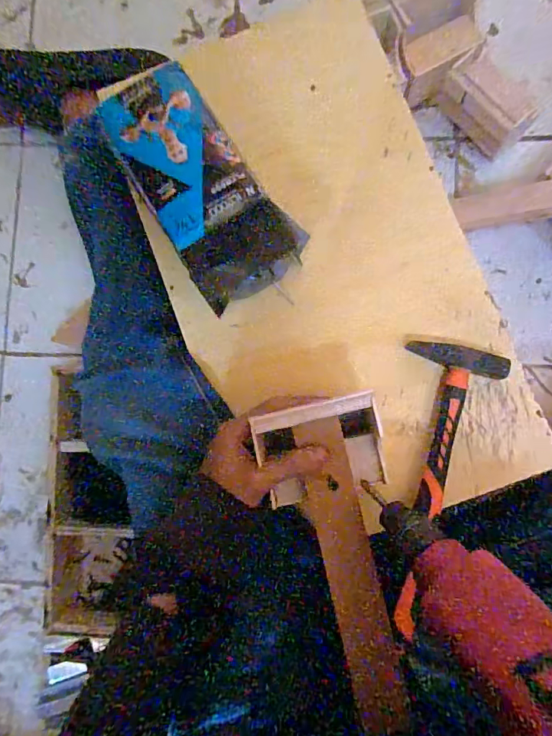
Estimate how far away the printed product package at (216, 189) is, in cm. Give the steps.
Edges: (126, 81), (270, 286)
Real span ≈ 23.6 cm
Span in the image = √((270 - 126)² + (286 - 81)²) = 251 px
Focal length ≈ 450 px
Depth = focal length × real span / span in the image = 450 × 23.6 / 251 = 42.3 cm
